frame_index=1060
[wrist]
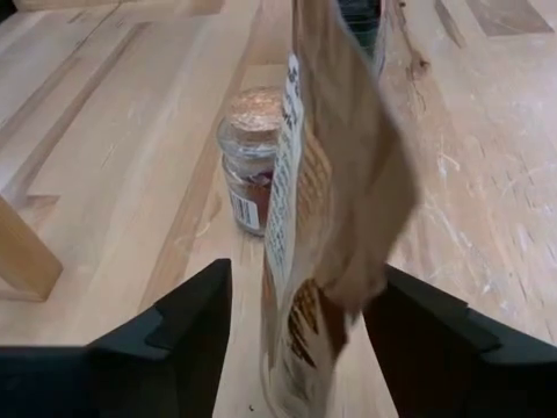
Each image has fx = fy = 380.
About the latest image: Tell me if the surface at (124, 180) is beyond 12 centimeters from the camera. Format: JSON {"result": true}
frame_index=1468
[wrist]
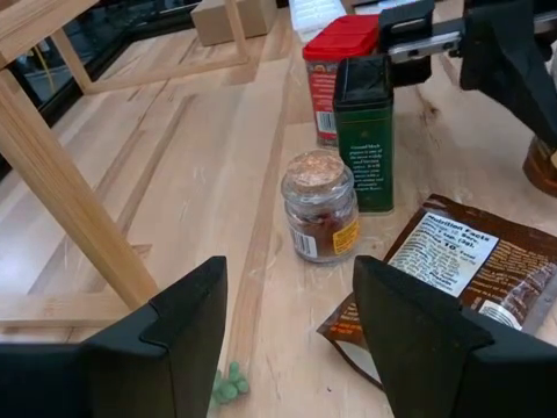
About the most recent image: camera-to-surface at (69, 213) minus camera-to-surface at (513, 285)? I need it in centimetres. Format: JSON {"result_cm": -3.4}
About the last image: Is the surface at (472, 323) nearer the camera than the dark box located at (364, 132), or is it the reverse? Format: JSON {"result": "surface at (472, 323)"}
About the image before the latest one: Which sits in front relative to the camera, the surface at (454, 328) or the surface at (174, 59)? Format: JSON {"result": "surface at (454, 328)"}
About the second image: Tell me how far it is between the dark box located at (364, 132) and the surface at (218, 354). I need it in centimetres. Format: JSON {"result_cm": 15.3}
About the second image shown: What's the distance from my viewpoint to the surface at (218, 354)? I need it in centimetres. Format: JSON {"result_cm": 9.1}
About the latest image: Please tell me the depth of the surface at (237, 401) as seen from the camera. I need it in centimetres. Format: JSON {"result_cm": 17.5}
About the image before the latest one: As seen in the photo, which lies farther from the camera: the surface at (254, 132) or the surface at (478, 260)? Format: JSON {"result": "surface at (478, 260)"}
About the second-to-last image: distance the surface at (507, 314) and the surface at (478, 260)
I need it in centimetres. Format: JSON {"result_cm": 2.4}
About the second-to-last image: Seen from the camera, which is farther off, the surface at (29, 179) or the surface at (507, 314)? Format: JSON {"result": "surface at (29, 179)"}
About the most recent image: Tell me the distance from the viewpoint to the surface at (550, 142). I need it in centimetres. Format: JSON {"result_cm": 19.9}
